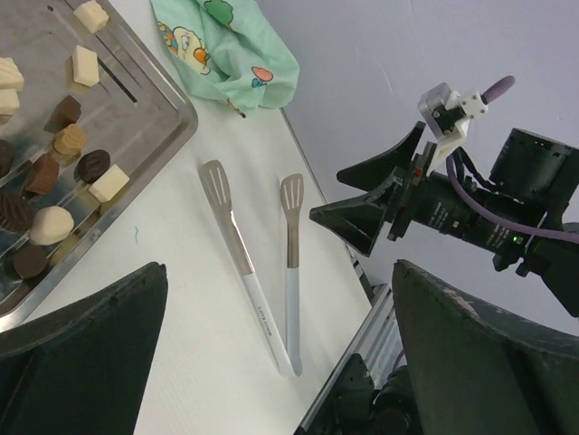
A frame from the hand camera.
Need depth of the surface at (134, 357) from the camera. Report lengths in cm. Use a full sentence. From the look of it, the surface at (134, 357) is 11.3 centimetres from the camera.
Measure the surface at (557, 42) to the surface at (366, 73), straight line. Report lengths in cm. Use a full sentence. The 3D distance between the surface at (557, 42) and the surface at (366, 73) comes to 27.4 centimetres.
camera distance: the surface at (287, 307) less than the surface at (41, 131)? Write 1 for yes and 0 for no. 0
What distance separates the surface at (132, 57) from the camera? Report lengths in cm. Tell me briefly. The surface at (132, 57) sits 45.9 centimetres from the camera.
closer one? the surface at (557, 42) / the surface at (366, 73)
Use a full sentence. Of the two, the surface at (557, 42) and the surface at (366, 73), the one nearest the camera is the surface at (557, 42).
